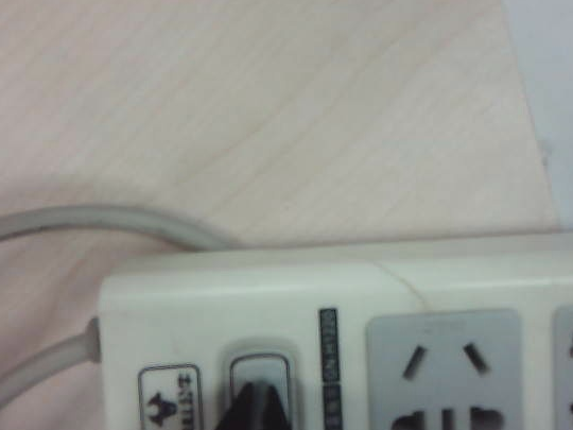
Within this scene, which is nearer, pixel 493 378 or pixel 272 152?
pixel 493 378

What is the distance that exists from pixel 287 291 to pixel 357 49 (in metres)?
0.075

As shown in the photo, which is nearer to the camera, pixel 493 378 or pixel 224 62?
pixel 493 378

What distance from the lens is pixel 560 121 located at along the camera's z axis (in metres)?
0.139

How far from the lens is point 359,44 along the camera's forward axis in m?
0.137

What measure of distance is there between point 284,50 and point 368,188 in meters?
0.047

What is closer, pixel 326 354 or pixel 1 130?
pixel 326 354

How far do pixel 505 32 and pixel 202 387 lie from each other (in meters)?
0.124

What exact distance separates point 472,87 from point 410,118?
0.020 m

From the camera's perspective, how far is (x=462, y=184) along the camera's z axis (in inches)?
5.54

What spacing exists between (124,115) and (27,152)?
0.030 meters

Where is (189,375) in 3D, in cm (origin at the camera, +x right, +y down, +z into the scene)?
(-2.0, 3.3, 10.3)

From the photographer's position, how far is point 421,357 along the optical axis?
10.4cm

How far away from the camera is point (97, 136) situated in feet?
0.459

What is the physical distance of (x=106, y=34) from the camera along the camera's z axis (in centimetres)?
13.7

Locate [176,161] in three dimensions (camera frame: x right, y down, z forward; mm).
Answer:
(-32, -15, 141)

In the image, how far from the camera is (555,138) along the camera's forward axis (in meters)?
0.139

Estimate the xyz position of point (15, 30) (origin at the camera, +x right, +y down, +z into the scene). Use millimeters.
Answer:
(-76, -52, 137)

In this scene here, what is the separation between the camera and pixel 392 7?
135mm

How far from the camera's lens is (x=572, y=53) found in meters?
0.136

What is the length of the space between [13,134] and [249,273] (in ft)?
0.281
